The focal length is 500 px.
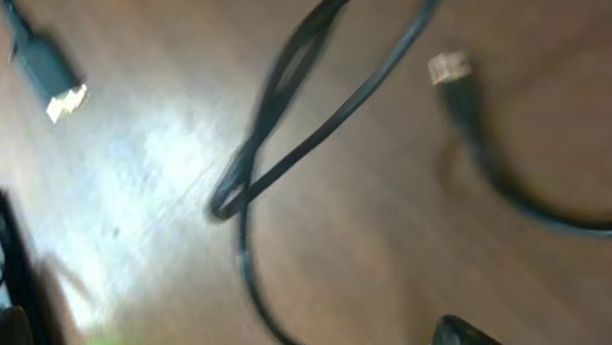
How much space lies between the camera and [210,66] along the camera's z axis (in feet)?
1.085

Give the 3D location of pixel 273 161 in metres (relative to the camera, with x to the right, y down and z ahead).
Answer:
(-0.020, -0.007, 0.298)

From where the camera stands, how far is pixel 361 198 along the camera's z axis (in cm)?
26.6

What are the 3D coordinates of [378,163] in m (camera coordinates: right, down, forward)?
(0.035, -0.005, 0.262)

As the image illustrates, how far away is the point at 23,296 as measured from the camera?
0.440 m

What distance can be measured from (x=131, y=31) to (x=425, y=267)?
286mm

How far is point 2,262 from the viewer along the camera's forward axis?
44.8 centimetres

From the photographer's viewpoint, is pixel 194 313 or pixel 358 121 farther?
pixel 194 313

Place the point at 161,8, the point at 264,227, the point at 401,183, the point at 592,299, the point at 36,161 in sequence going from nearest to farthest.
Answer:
the point at 592,299
the point at 401,183
the point at 264,227
the point at 161,8
the point at 36,161

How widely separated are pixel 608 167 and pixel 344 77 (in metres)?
0.126

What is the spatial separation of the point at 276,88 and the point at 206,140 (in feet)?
0.215

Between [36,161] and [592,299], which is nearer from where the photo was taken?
[592,299]

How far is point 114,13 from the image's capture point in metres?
0.395

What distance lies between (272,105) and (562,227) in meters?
0.162

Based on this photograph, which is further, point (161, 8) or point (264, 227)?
point (161, 8)

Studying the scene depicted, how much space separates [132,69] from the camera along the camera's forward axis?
0.379m

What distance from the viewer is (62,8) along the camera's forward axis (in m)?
0.444

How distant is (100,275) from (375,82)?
274 mm

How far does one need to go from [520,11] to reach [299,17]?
11.7cm

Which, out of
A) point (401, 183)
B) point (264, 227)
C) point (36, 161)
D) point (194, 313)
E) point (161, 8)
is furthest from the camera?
point (36, 161)

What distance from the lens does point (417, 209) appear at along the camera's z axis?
250 mm

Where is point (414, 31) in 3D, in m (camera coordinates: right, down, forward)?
(0.052, -0.070, 0.253)

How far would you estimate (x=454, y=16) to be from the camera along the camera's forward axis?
244 millimetres
